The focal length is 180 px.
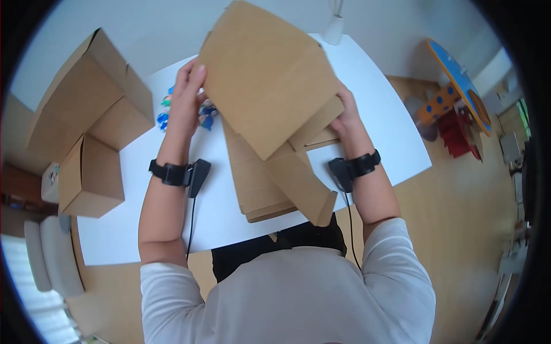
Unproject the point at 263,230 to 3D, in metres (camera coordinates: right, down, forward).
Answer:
(-0.006, 0.101, 0.353)

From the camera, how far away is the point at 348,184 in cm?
32.2

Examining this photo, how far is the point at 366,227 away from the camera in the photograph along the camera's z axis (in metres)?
0.340

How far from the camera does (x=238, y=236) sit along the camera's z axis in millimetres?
351

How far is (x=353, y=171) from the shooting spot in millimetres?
312

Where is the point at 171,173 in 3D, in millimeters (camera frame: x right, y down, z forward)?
(-154, -13, 261)

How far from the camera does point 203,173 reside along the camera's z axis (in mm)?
300

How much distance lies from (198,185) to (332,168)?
255mm

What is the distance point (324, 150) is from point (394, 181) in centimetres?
21.3

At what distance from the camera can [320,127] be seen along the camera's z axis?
295 mm

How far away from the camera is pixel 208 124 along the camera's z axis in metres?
0.380

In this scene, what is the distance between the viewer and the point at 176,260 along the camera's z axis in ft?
0.942

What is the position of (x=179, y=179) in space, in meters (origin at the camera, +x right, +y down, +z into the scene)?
(-0.147, -0.003, 0.274)

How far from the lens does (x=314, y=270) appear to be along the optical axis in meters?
0.235

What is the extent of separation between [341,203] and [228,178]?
24.6cm

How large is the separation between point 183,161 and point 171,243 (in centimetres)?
16.4
